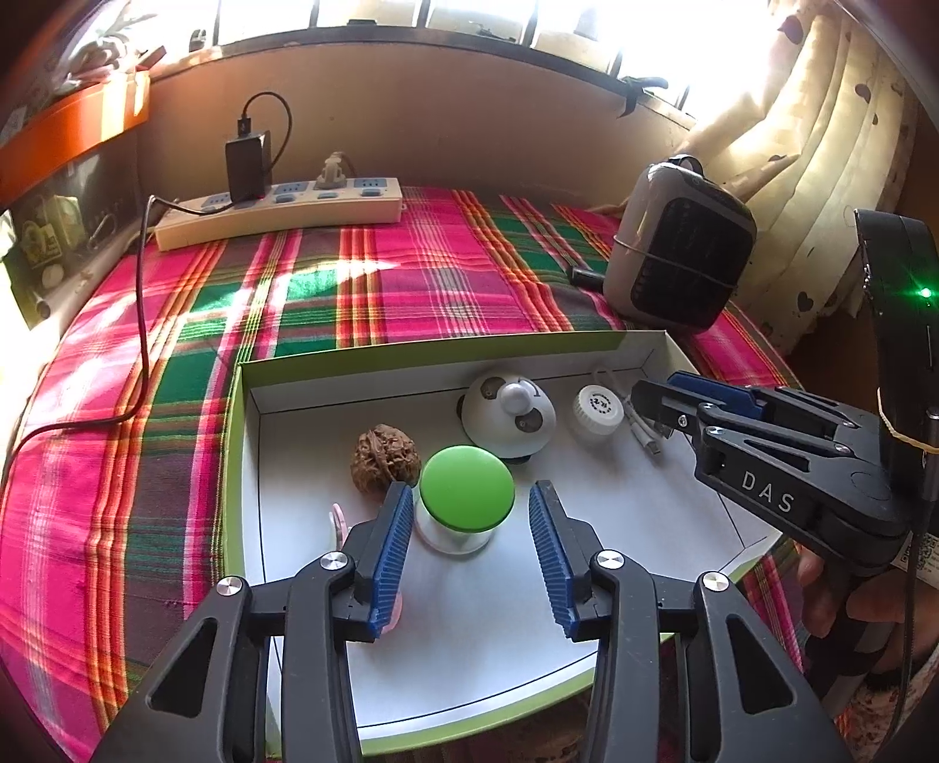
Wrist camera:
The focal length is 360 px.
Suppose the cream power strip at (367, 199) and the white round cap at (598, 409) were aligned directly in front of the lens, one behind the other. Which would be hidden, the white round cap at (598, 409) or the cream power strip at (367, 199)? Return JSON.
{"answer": "the cream power strip"}
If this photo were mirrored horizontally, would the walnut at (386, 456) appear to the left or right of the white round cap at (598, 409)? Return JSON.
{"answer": "right"}
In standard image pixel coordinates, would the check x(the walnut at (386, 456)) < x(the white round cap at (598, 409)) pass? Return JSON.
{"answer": "yes"}
